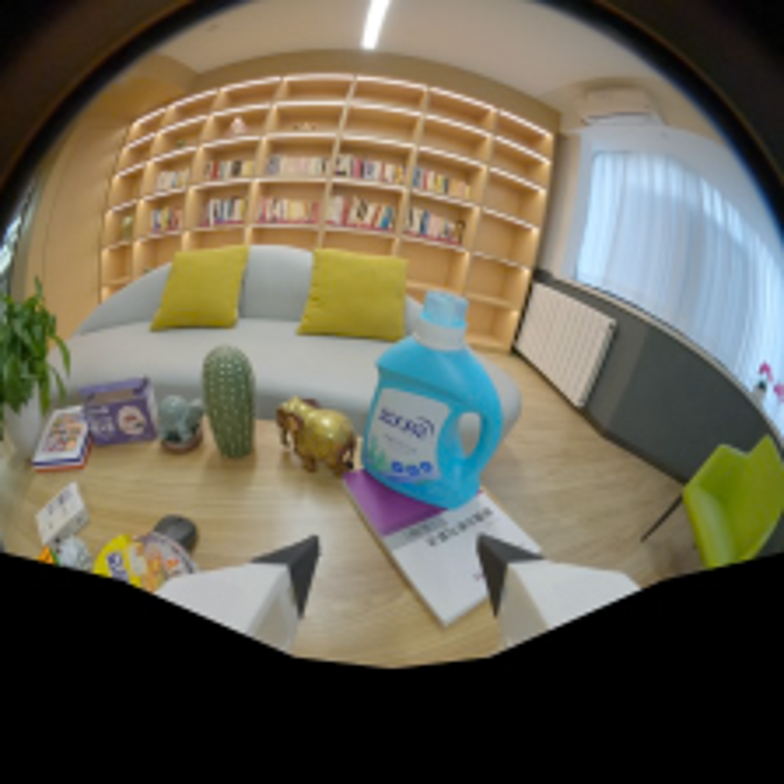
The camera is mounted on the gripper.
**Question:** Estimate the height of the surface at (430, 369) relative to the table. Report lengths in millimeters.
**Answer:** 219 mm

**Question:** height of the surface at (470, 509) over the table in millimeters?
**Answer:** 18 mm

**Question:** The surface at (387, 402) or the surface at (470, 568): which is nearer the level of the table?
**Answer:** the surface at (470, 568)

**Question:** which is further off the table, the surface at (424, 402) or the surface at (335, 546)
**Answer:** the surface at (424, 402)

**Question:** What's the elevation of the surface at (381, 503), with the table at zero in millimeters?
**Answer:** 20 mm

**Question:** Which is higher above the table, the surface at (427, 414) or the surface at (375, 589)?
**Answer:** the surface at (427, 414)

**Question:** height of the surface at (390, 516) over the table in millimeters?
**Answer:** 20 mm

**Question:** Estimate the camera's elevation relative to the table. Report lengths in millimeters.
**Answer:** 350 mm

